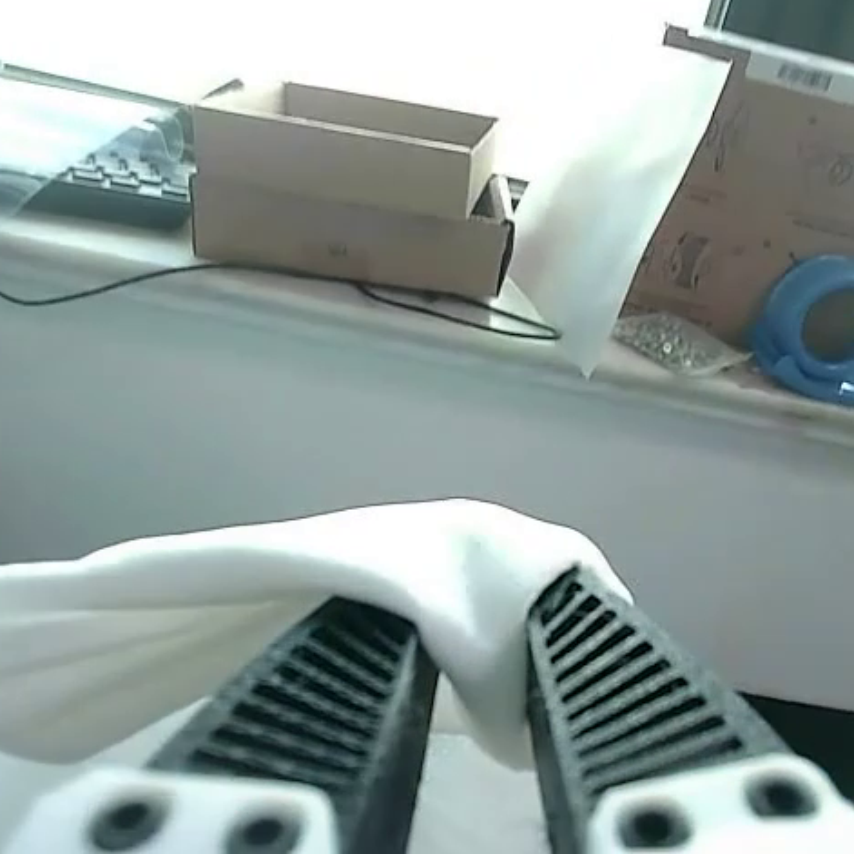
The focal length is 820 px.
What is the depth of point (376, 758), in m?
0.087
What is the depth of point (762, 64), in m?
0.476
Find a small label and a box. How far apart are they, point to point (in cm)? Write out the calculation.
Small label: pixel (804, 78), depth ≈ 48.0 cm
Box: pixel (820, 151), depth ≈ 50.0 cm
Difference in the image plane ≈ 3.9 cm
Depth difference = 50.0 - 48.0 = 2.0 cm
Straight-line distance = sqrt(difference in the image plane^2 + depth difference^2) = sqrt(3.9^2 + 2.0^2) = 4.4 cm
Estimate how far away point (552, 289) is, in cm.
53.2
